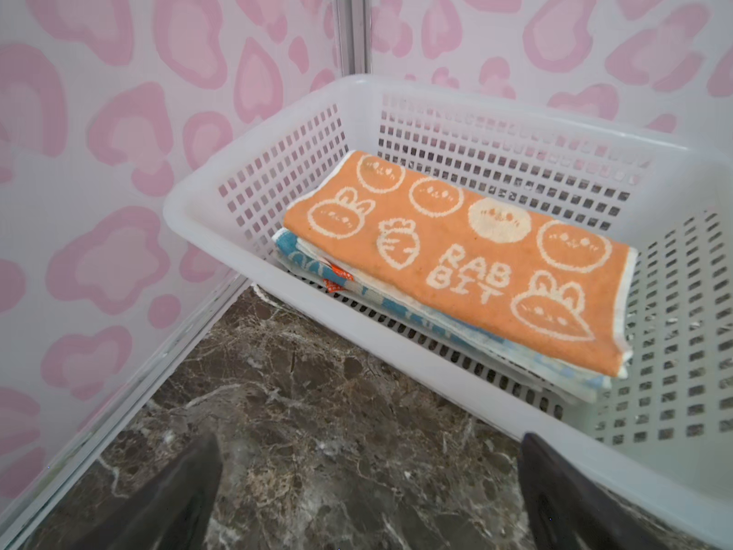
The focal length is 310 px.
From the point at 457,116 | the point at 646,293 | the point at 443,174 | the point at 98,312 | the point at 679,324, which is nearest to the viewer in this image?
the point at 679,324

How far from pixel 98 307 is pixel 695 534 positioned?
367 millimetres

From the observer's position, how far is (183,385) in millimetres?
245

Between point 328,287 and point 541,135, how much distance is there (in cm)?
23.2

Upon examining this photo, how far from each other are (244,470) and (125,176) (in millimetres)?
227

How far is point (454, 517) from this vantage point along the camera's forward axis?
7.41 inches

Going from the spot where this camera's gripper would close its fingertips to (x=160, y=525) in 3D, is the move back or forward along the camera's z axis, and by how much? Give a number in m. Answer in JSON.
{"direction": "back", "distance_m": 0.025}

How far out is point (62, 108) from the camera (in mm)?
201

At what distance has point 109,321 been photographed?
0.266m

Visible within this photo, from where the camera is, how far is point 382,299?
25.1 cm

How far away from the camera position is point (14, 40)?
174 millimetres

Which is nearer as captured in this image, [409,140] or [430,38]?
[409,140]

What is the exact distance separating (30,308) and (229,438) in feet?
0.540

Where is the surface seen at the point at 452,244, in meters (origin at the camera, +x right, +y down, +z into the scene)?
(0.070, -0.024, 0.252)

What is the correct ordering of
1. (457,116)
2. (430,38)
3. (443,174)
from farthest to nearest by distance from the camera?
(430,38) → (443,174) → (457,116)

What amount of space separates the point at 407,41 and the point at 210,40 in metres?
0.254

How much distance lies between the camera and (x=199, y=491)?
83 millimetres

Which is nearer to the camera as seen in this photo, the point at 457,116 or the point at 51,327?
the point at 51,327

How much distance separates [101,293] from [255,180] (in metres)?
0.153

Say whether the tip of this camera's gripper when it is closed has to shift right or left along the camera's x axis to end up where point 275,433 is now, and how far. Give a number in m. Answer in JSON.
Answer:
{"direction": "left", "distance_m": 0.064}

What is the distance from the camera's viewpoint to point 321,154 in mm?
331

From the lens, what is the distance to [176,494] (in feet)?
0.241

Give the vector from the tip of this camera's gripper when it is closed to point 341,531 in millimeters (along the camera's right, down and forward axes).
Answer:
(-14, 94, 92)

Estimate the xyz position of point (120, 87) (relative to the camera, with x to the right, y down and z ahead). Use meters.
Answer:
(-0.179, -0.128, 0.224)

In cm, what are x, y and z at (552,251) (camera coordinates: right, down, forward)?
(14.4, -1.7, 23.9)

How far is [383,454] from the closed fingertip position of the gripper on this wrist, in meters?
0.133

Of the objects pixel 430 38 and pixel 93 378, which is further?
pixel 430 38
